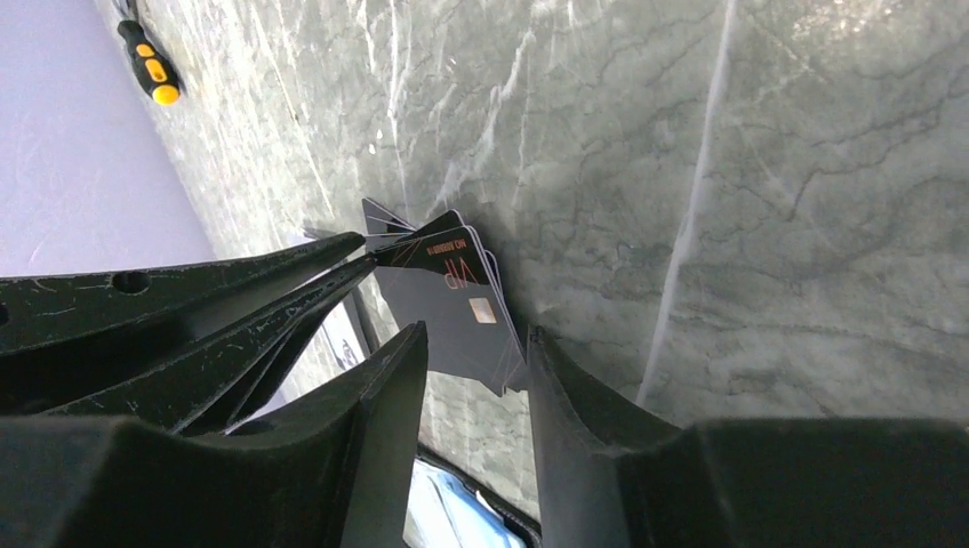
Quick one: is the thin dark credit card at (439, 290) leftward of the tool tip?
A: No
B: Yes
Answer: B: Yes
How far forward along the gripper's axis does the thin dark credit card at (439, 290) sit relative to the gripper's fingertips?
A: 1.1 inches
B: 0.6 inches
Answer: A: 1.1 inches
